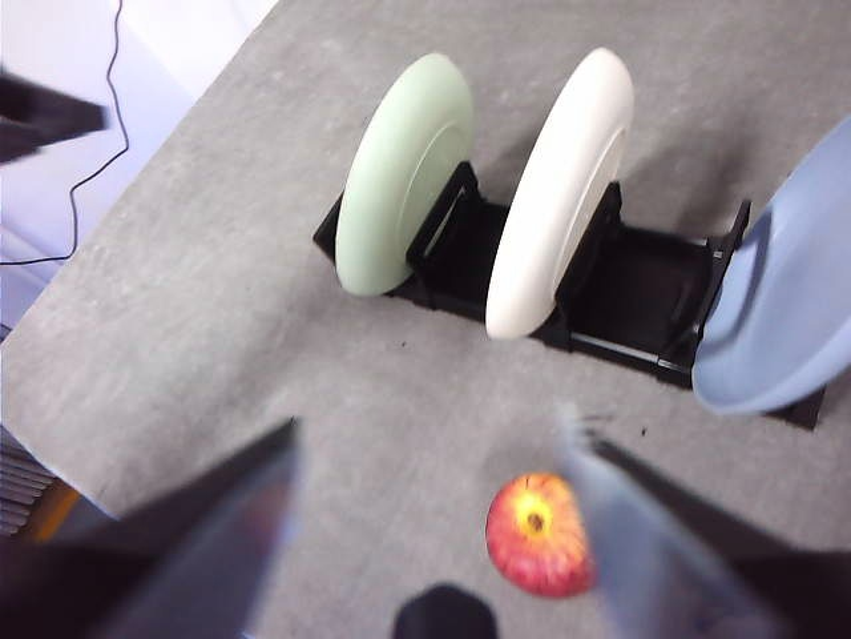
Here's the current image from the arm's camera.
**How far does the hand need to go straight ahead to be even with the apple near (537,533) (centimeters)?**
17.1 centimeters

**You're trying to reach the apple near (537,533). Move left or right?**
Right

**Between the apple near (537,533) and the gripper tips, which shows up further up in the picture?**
The gripper tips

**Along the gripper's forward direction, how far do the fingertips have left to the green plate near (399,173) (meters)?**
0.311 meters

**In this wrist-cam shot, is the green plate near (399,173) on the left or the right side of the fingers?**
Left

